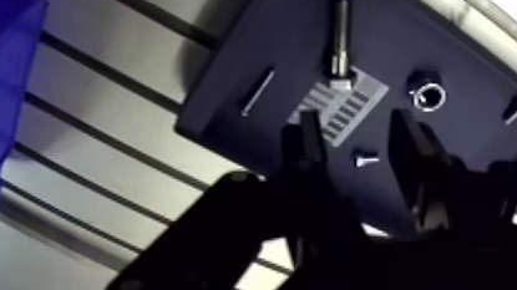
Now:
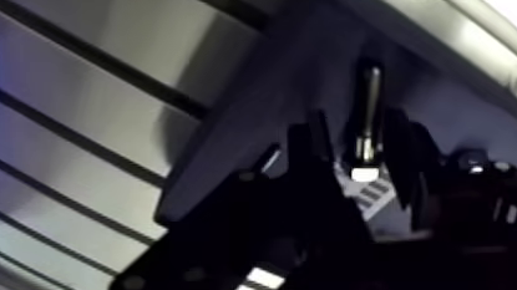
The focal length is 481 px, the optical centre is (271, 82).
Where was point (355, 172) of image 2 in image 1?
[332, 83]
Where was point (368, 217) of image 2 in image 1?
[347, 134]
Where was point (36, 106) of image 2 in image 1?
[77, 46]
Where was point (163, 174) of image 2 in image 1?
[180, 101]
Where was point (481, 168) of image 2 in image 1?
[436, 87]
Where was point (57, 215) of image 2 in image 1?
[86, 149]
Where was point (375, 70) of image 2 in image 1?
[344, 1]
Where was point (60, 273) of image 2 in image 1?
[82, 209]
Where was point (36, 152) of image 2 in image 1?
[73, 88]
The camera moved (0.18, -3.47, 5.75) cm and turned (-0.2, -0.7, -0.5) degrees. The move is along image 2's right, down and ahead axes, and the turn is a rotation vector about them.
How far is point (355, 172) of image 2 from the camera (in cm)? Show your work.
Same point in image 1: (332, 83)
Lens distortion: small
With the camera's turn undone = (332, 83) rotated by (0.2, 0.7, 0.5) degrees = (338, 82)
Shift in y = 82 - 172 = -90 px
Pixels from centre = 82 - 82 = 0 px
Depth = (focal length * move down - pixels from centre * move ahead) / shift = (481 * (-3.47) - 0 * 5.75) / (-90) = (-1669.07 - 0) / (-90) = -1669.07 / (-90) = 18.5 cm
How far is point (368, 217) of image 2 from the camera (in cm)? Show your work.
Same point in image 1: (347, 134)
Lens distortion: too large to triangulate
Depth ~ 22.1 cm
